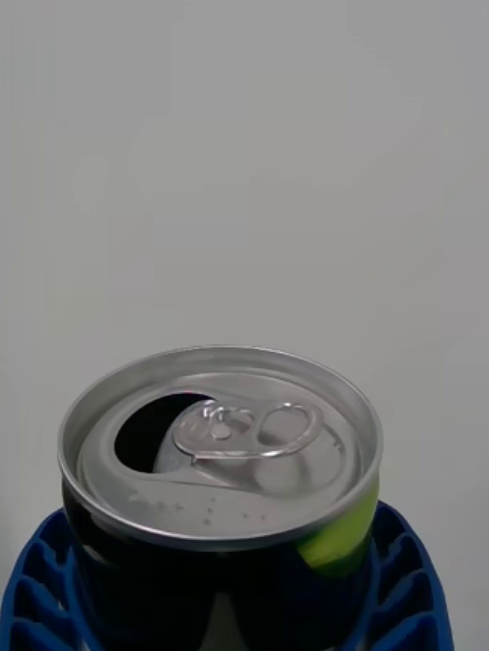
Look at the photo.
[INFO] the spot at (x=470, y=142) distance from lens: 256 mm
[INFO] depth of the spot at (x=158, y=137): 399 mm
[INFO] camera distance difference the spot at (x=21, y=342) vs the spot at (x=184, y=119): 236 mm
[INFO] depth to the spot at (x=148, y=227): 425 mm
[INFO] the spot at (x=173, y=0) camera depth: 366 mm
[INFO] the spot at (x=470, y=142) / the spot at (x=173, y=0) distance: 220 mm
